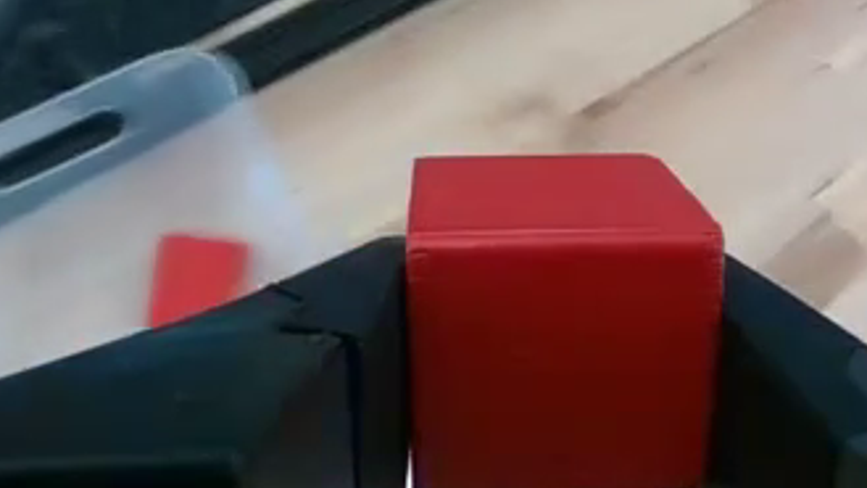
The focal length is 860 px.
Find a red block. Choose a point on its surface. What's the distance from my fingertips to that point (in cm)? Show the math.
Where the fingertips would meet: pixel (536, 284), depth ≈ 11.0 cm
Red block: pixel (559, 325), depth ≈ 8.3 cm
Forward = object depth − fingertip depth = 8.3 − 11.0 = -2.7 cm
Right of the fingertips ≈ 0.0 cm
Down from the fingertips ≈ -0.1 cm
Total distance = √(forward² + right² + down²) = √((-2.7)² + 0.0² + (-0.1)²) = 2.7 cm
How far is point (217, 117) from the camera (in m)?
0.406
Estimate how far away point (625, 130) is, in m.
0.403
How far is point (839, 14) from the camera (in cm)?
44.2
